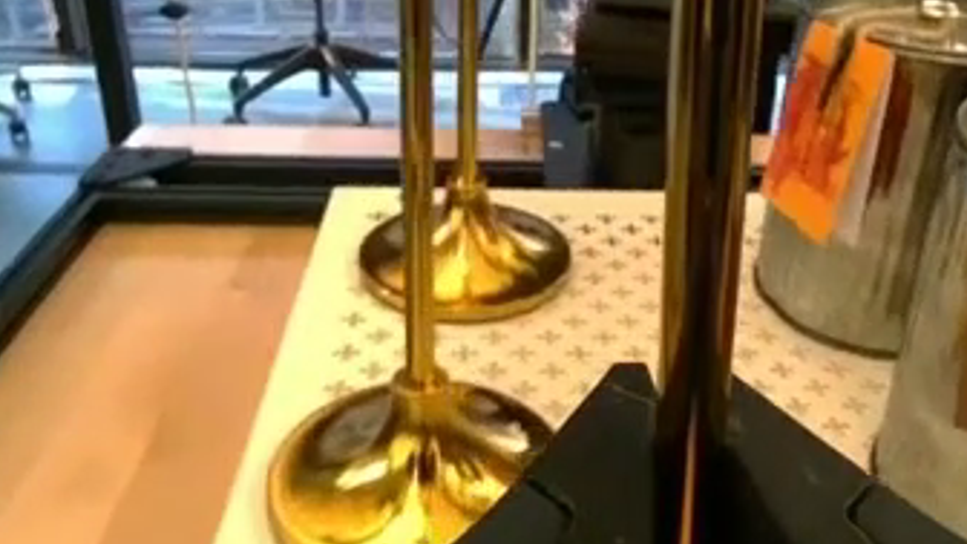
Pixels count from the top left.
<question>If the orange tag at pixel x=833, y=99 started tipping sideways toward the gold candlestick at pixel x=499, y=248, which side of the orange tag at pixel x=833, y=99, left or right as the camera sees it, would need a brace?</question>
<answer>Left.</answer>
<question>From the camera's view, a person staring at the gold candlestick hears 'look at the orange tag at pixel x=833, y=99'. Which way do they turn, left or right?</question>
<answer>Right.</answer>
<question>Which is safer from a crop that removes the bottom part of the photo, the gold candlestick or the orange tag at pixel x=833, y=99?</question>
<answer>The orange tag.</answer>
